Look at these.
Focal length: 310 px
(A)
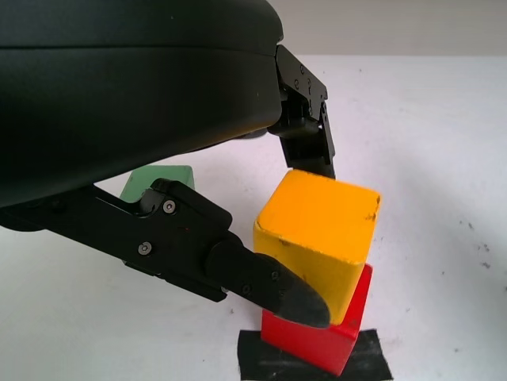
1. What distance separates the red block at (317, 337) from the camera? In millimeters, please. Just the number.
161
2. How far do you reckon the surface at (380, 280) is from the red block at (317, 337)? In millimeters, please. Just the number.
89
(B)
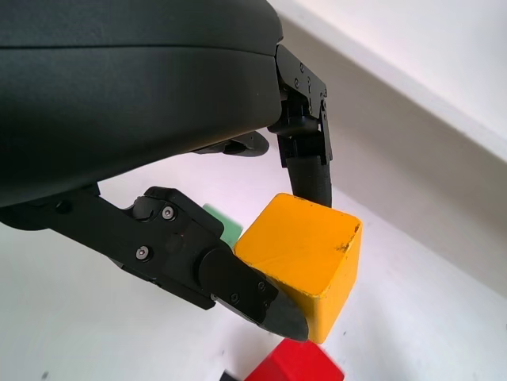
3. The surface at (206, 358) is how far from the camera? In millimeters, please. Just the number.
224
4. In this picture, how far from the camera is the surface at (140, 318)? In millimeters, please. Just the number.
223
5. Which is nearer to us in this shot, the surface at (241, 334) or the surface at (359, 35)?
surface at (241, 334)
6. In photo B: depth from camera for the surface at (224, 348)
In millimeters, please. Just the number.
236
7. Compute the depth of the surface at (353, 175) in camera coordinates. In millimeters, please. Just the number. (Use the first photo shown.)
305
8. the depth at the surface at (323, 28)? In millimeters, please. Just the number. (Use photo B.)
477
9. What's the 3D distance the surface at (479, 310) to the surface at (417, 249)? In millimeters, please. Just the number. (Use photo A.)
55
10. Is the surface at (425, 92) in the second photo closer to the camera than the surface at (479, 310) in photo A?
No
